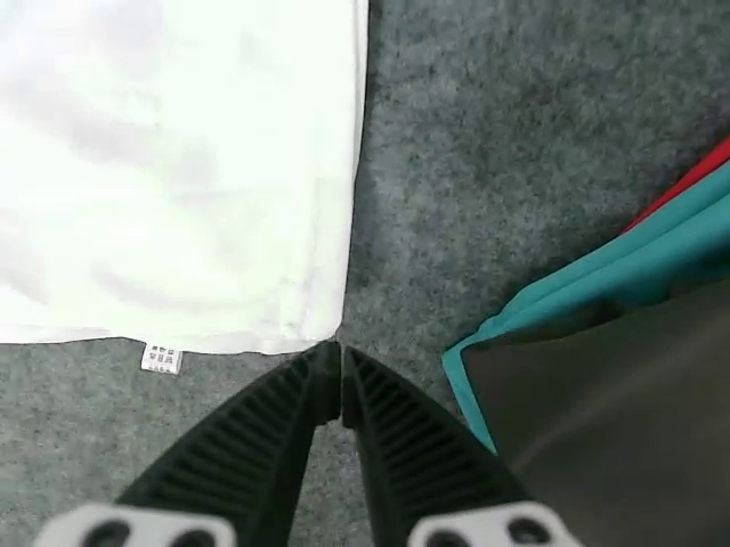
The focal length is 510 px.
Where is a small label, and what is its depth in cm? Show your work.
Location: (157, 359)
Edge pixels: (143, 356), (179, 362)
Span in the image = √((179 − 143)² + (362 − 356)²) = 36 px
Real span ≈ 1.4 cm
Depth = focal length × real span / span in the image = 510 × 1.4 / 36 = 19.8 cm
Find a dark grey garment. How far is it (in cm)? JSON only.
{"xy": [607, 415], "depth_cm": 15.8}
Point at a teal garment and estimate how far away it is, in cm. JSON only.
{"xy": [634, 268], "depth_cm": 16.5}
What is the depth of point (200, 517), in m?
0.073
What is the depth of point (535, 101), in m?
0.175
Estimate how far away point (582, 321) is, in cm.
16.6
